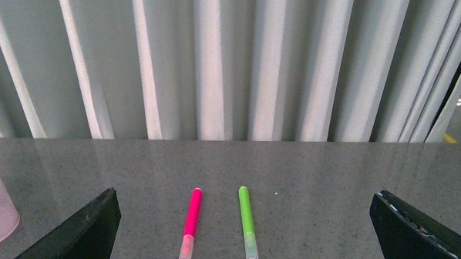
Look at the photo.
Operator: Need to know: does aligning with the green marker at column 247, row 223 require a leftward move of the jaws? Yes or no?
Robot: No.
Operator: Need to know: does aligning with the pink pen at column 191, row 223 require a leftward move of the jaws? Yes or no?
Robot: Yes.
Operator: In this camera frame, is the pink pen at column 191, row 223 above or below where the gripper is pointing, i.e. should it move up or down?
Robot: down
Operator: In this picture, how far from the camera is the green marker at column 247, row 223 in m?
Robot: 0.437
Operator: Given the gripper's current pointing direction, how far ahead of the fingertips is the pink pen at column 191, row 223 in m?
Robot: 0.235
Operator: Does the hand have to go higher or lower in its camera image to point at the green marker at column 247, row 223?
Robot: down
